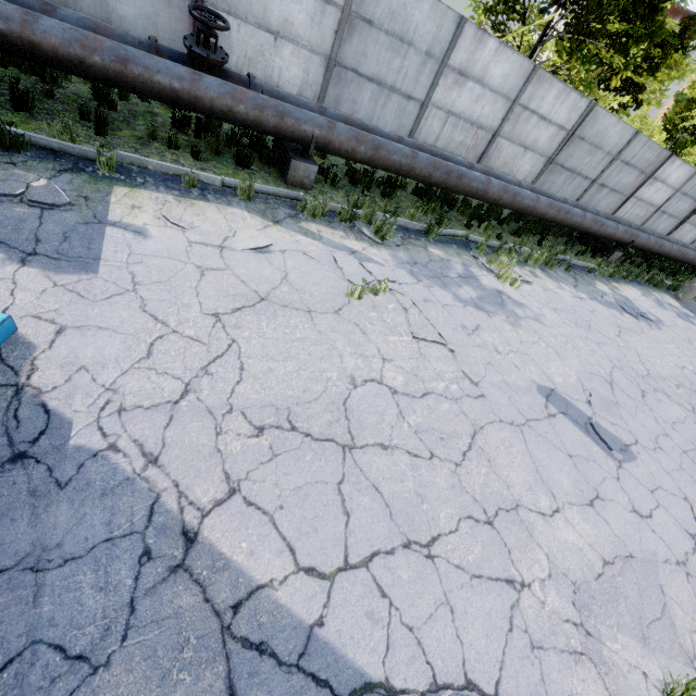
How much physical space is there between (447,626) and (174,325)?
358 centimetres

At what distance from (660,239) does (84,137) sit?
18190mm

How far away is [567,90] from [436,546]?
1371 cm

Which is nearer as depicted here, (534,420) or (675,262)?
(534,420)

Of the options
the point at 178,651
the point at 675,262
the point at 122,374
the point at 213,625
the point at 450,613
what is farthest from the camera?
the point at 675,262

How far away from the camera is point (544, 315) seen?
7410mm

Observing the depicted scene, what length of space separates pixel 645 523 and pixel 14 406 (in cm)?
647

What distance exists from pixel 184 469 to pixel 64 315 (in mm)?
1891

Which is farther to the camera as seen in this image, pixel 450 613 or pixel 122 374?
pixel 122 374

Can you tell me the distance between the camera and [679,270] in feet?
52.1

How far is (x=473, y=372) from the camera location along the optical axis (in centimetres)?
495

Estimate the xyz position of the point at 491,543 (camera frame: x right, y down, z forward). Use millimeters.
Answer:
(1331, 1816, 3238)

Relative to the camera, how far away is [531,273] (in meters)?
9.01

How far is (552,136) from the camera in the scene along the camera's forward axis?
11.8m

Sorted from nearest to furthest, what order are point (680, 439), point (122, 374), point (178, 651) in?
1. point (178, 651)
2. point (122, 374)
3. point (680, 439)

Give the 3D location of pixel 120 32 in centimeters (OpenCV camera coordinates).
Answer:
(-362, -502, 554)

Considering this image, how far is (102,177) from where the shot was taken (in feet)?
16.0

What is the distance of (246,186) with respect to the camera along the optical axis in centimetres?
588

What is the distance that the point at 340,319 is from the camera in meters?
4.71

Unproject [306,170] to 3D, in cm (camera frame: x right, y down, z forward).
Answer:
(-84, -356, 697)

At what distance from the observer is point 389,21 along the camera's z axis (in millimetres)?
8055

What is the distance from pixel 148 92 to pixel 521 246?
9.14 m

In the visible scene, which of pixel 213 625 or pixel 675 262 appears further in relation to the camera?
pixel 675 262
